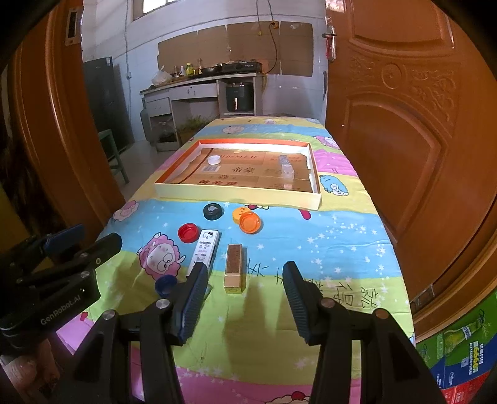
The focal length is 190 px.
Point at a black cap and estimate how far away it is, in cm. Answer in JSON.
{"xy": [213, 211], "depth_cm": 29.6}
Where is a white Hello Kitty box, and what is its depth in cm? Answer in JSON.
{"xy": [206, 249], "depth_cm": 24.3}
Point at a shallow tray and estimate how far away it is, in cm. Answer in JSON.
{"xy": [236, 194], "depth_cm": 31.0}
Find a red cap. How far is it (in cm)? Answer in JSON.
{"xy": [189, 232], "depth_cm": 27.6}
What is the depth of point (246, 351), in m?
0.156
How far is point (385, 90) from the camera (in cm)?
39.0
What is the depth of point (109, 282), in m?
0.211
